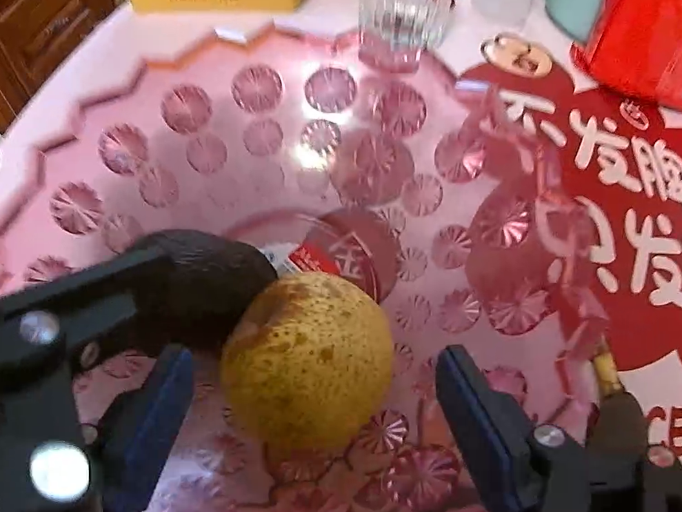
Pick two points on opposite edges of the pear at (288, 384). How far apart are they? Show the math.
Real size ≈ 7.0 cm
Endpoints: (242, 431), (374, 300)
Size in the image = sqrt((374 - 242)^2 + (431 - 300)^2) = 186 px
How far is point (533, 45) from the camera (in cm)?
34.2
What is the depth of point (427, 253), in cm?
21.4
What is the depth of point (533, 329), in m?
0.156
